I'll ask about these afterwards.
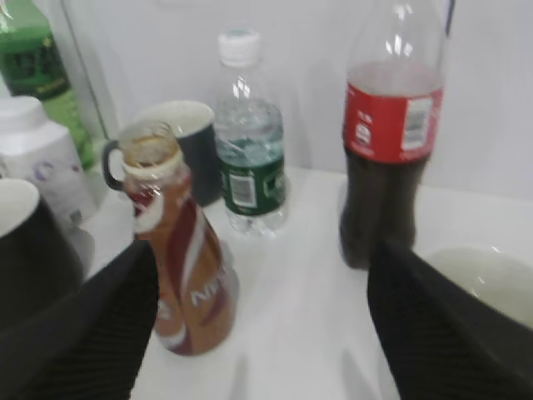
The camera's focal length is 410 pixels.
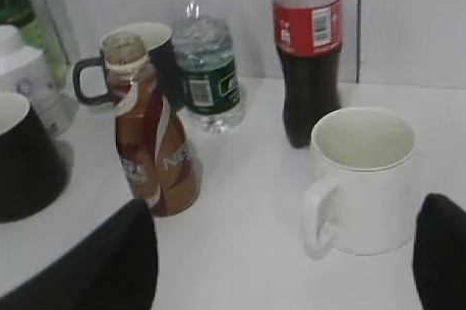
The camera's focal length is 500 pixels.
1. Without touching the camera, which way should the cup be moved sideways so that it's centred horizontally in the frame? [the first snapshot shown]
right
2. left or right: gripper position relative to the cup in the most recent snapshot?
left
